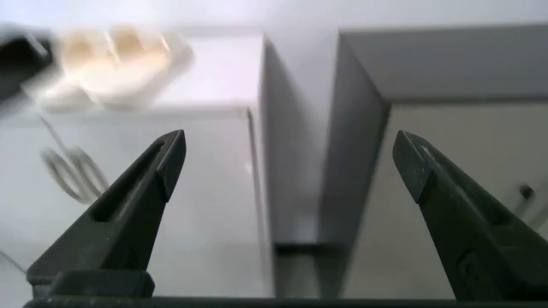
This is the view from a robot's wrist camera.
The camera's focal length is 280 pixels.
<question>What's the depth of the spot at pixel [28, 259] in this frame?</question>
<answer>about 58.0 cm</answer>
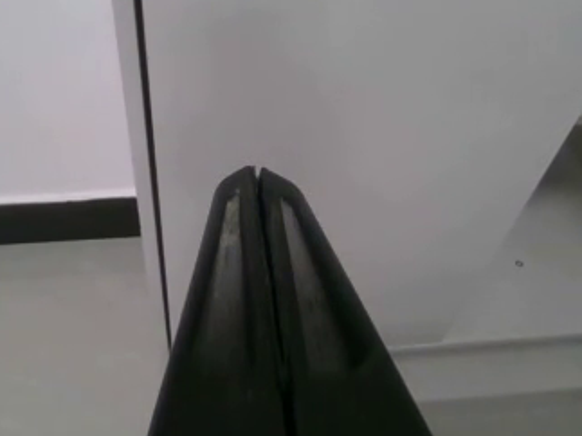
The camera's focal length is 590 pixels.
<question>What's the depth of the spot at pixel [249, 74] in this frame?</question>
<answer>about 25.3 cm</answer>
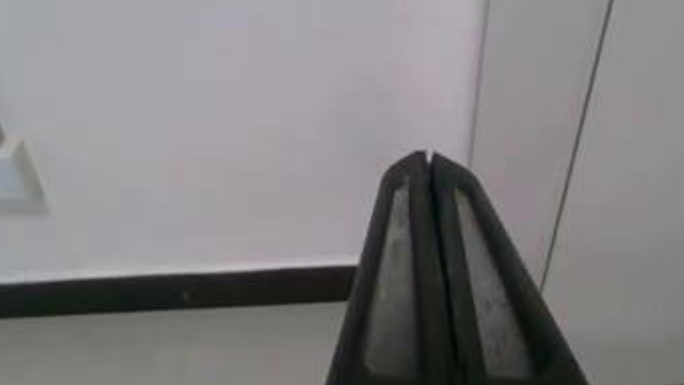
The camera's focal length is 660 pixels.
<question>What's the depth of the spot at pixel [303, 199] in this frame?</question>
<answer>about 74.9 cm</answer>
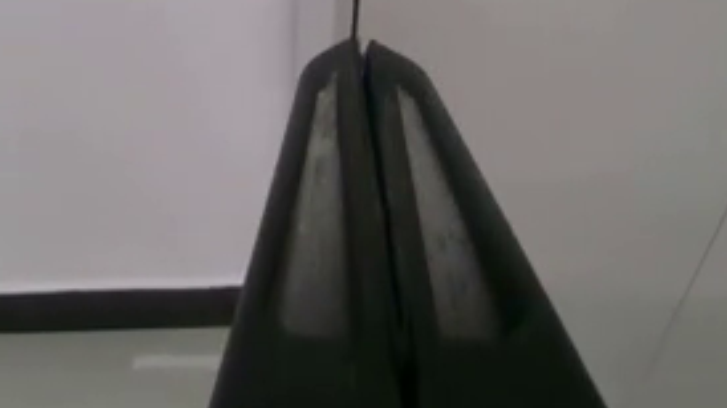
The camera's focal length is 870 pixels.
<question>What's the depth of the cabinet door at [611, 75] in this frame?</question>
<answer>about 42.6 cm</answer>
